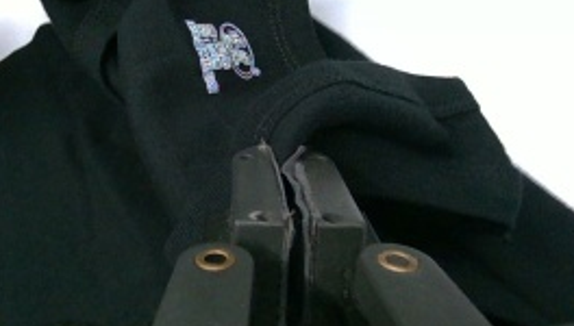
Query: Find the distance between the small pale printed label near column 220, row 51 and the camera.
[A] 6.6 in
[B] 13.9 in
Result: A
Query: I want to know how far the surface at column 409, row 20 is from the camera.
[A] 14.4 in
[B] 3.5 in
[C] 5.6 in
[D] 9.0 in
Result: D
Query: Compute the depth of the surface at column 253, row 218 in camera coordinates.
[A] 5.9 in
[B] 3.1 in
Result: B
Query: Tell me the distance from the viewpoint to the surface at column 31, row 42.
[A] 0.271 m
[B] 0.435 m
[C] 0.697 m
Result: A
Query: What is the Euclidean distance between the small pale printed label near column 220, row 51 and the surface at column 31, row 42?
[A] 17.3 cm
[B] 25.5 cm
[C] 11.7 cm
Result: A
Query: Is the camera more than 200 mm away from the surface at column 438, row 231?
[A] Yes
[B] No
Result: B
